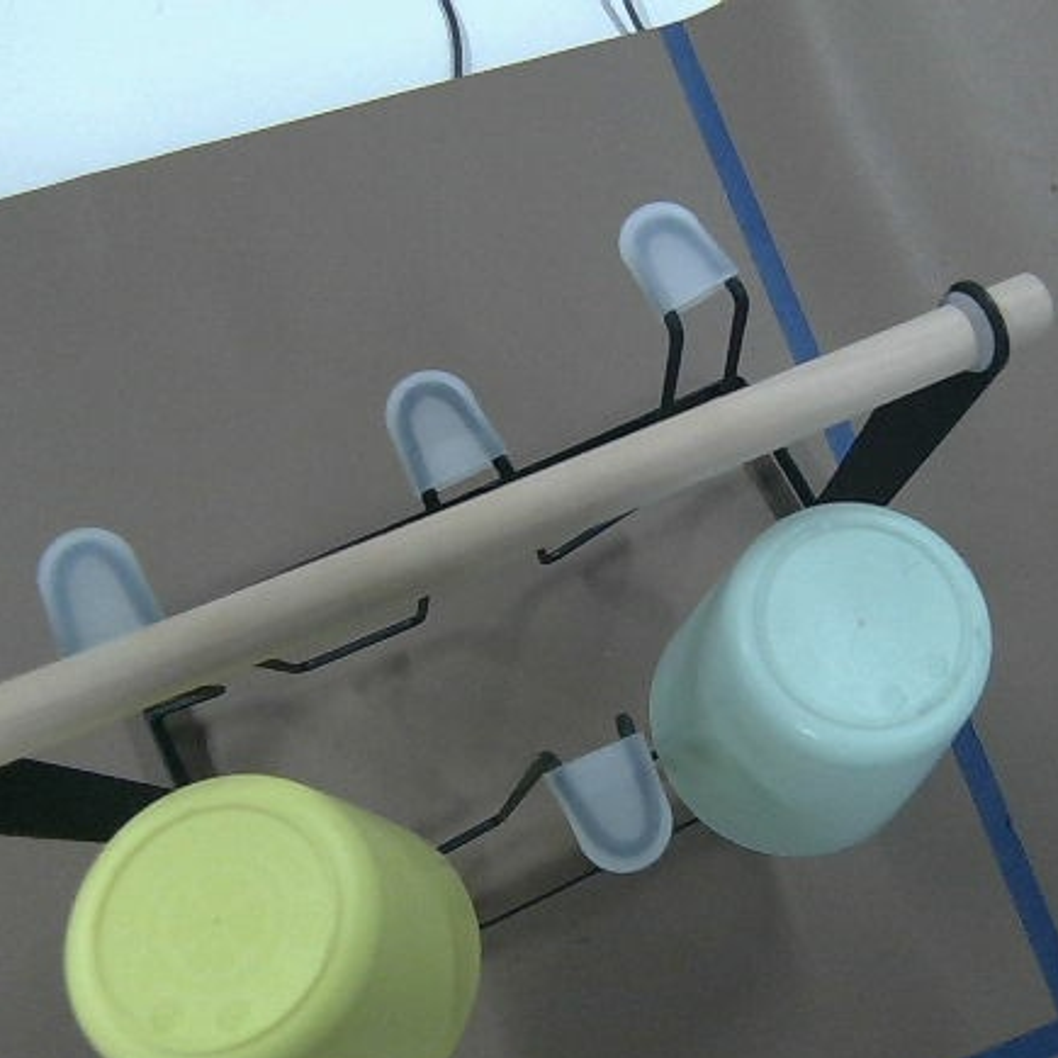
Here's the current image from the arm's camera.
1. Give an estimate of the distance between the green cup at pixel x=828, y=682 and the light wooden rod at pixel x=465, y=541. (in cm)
7.9 centimetres
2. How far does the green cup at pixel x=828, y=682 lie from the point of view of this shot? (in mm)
230 millimetres
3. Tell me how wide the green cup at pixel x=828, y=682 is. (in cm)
5.9 centimetres
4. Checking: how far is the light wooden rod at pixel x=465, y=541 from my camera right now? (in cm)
20.9 centimetres
